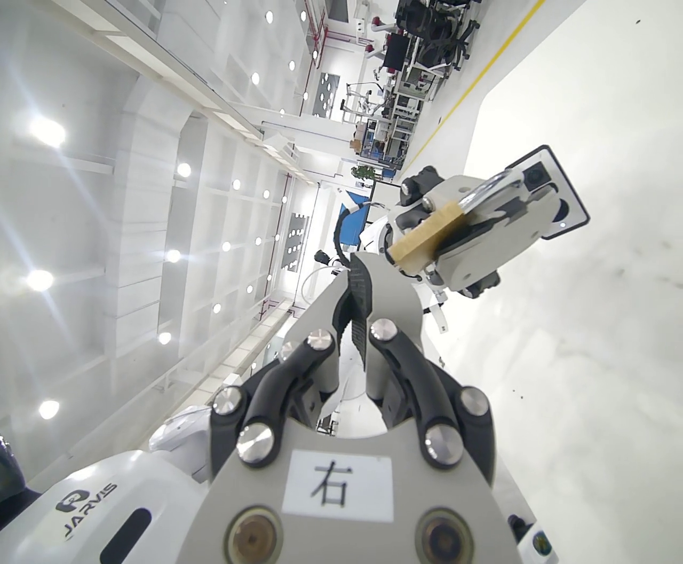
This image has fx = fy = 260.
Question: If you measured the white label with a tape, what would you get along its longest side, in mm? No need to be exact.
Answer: about 26 mm

